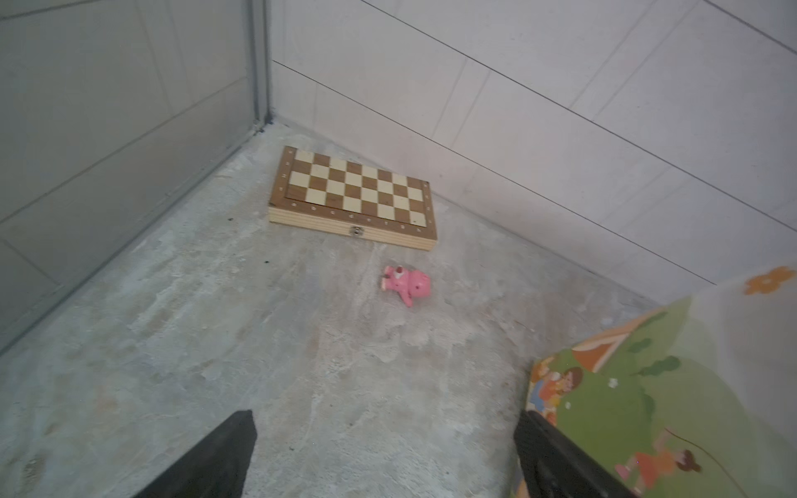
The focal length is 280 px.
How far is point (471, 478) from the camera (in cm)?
28.9
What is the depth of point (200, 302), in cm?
30.1
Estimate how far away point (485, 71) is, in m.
0.391
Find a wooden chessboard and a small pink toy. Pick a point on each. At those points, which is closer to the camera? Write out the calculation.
Wooden chessboard: at (330, 194), depth ≈ 39.8 cm
Small pink toy: at (411, 282), depth ≈ 36.1 cm
Compare the depths: 36.1 < 39.8
Closer: small pink toy
